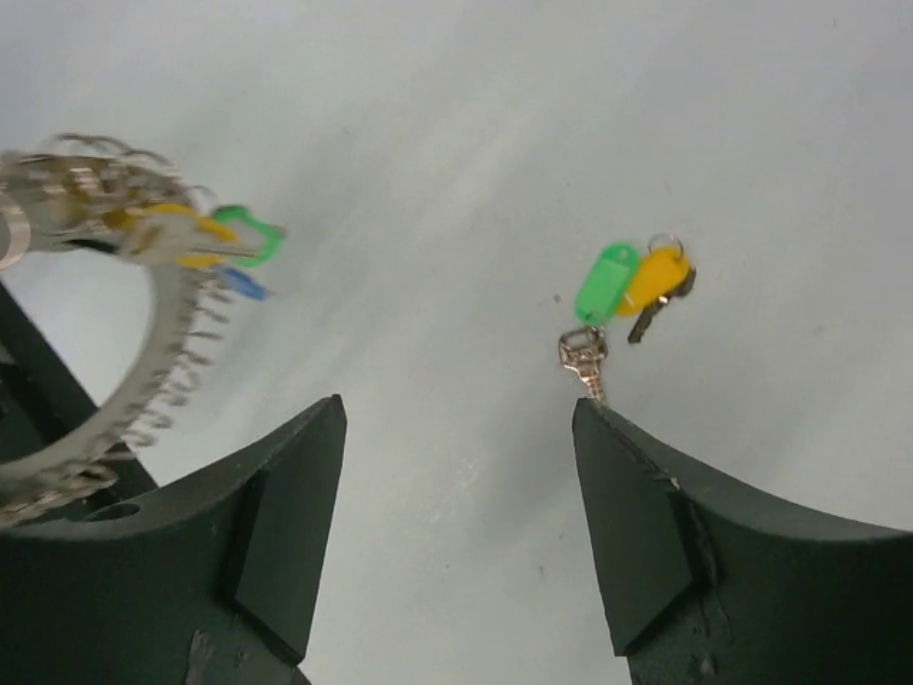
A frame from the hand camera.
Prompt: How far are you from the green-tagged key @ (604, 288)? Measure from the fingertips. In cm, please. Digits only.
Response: 18.5

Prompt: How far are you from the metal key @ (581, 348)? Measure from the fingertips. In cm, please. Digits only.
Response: 17.4

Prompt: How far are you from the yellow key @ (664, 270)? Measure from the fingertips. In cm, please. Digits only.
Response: 19.6

